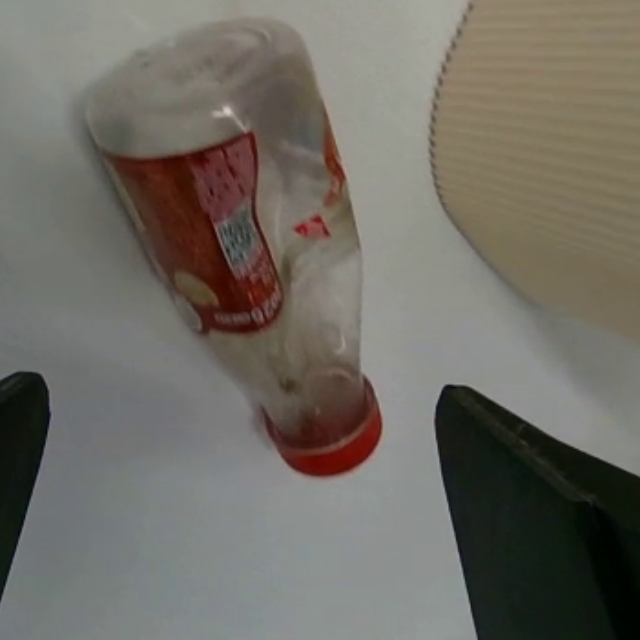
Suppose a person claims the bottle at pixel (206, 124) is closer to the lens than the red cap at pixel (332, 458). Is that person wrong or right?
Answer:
right
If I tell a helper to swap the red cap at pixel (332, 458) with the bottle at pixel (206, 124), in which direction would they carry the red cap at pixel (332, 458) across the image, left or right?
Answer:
left
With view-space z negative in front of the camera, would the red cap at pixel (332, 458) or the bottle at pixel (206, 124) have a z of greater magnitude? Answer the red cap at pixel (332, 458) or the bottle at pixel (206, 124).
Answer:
the red cap
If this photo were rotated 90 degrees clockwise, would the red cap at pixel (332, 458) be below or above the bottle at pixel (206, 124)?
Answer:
below
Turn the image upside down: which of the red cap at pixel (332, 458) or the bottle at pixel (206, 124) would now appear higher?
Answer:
the red cap
